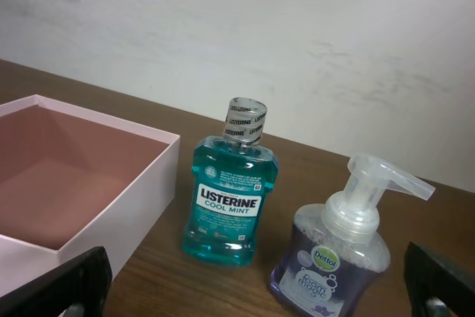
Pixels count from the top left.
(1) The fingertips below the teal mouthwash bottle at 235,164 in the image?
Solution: yes
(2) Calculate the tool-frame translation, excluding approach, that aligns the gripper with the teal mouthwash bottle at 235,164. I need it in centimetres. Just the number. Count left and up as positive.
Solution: +1.1, -3.3
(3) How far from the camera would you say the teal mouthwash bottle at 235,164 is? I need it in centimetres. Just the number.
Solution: 23.8
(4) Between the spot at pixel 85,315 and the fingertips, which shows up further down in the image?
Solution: the spot at pixel 85,315
